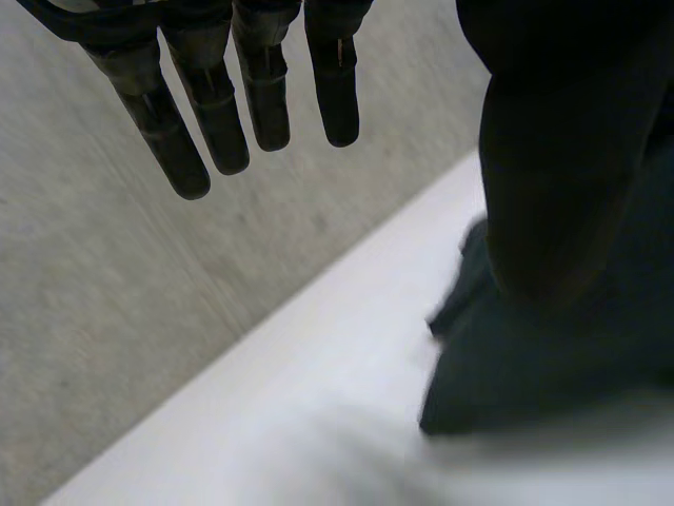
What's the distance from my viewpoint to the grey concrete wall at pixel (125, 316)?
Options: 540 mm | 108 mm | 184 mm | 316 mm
540 mm
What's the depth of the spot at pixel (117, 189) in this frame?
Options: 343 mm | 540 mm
540 mm
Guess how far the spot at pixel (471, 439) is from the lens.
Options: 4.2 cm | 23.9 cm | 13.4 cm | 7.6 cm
23.9 cm
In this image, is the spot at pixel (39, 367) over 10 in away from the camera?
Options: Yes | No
Yes
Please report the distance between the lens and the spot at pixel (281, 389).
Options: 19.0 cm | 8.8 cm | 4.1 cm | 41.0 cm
41.0 cm
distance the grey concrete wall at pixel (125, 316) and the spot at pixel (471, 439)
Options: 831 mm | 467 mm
467 mm
